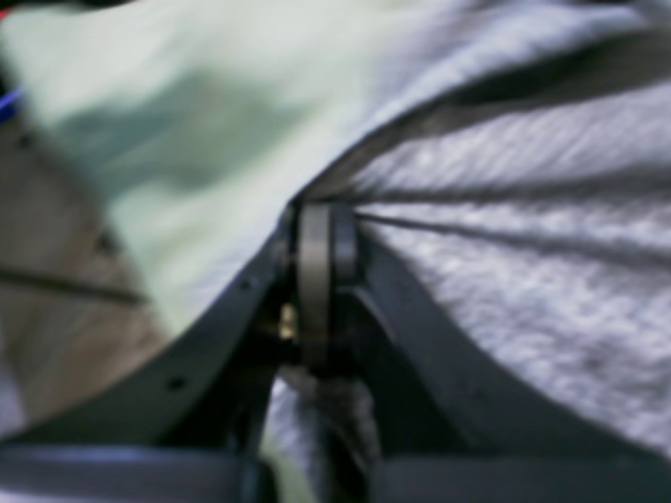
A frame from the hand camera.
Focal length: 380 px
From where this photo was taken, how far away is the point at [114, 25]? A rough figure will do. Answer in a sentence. It's roughly 11 inches from the lens.
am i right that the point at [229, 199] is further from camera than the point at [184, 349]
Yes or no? Yes.
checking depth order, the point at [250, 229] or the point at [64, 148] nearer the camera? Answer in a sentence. The point at [250, 229] is closer.
